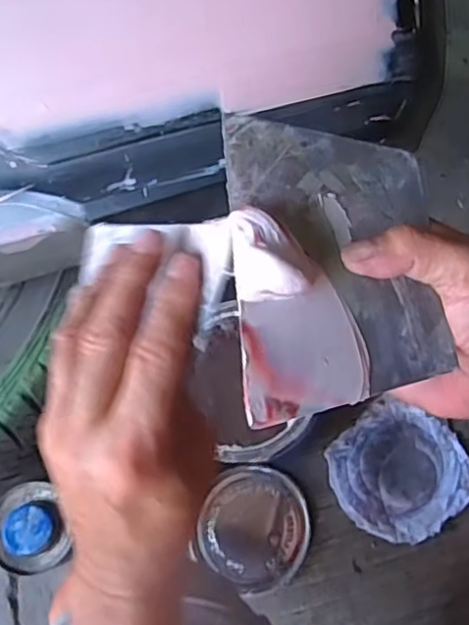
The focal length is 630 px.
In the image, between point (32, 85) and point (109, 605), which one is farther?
point (32, 85)

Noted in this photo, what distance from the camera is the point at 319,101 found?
0.519 m

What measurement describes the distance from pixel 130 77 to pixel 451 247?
0.345 meters

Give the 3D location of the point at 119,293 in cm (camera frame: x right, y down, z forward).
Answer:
(-5.0, -1.0, 29.9)

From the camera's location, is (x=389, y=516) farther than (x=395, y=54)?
Yes

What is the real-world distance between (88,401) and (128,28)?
0.344 metres

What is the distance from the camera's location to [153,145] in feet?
1.741

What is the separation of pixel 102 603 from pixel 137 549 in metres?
0.036

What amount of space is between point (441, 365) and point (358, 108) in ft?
1.014

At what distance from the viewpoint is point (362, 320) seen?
27.9 cm

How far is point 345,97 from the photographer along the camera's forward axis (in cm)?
51.4

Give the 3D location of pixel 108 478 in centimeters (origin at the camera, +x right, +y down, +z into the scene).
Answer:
(-5.1, 7.0, 29.0)

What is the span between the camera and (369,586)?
804mm

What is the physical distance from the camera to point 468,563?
0.795 meters

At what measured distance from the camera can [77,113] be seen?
525mm

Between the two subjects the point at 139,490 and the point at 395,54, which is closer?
the point at 139,490

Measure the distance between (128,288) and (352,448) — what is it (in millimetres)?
597

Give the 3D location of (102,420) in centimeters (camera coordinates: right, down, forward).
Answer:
(-5.5, 4.5, 29.2)

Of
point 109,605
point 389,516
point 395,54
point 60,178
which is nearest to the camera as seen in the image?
point 109,605

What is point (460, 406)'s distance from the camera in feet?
1.000

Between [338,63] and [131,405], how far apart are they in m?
0.354

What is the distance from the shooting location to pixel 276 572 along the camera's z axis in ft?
2.664

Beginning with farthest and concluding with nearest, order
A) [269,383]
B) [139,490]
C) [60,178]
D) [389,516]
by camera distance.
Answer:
1. [389,516]
2. [60,178]
3. [139,490]
4. [269,383]
